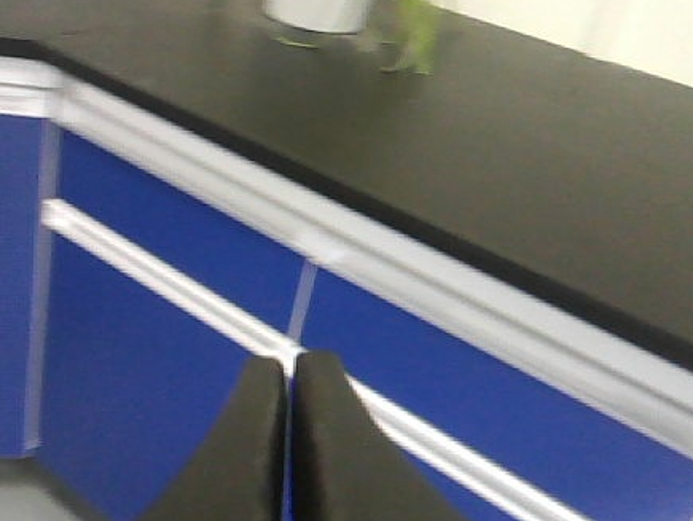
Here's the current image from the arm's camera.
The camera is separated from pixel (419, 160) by 30.0 in.
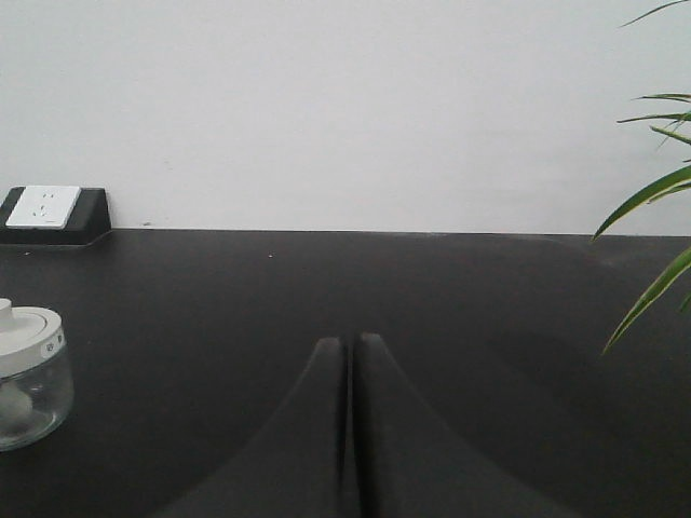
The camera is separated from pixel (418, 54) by 31.6 in.
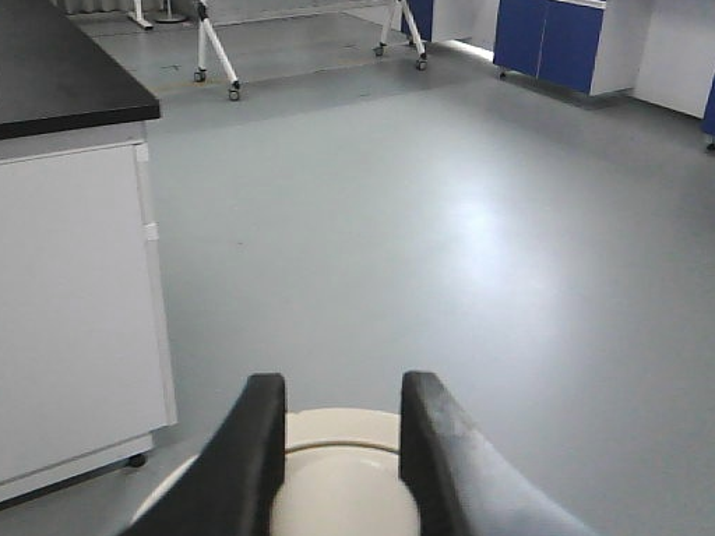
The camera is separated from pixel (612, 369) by 67.1 in.
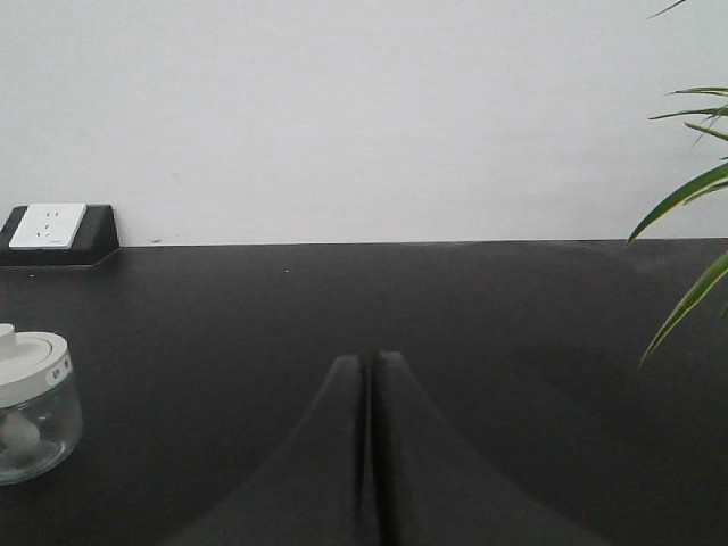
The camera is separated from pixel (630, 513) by 14.0 in.
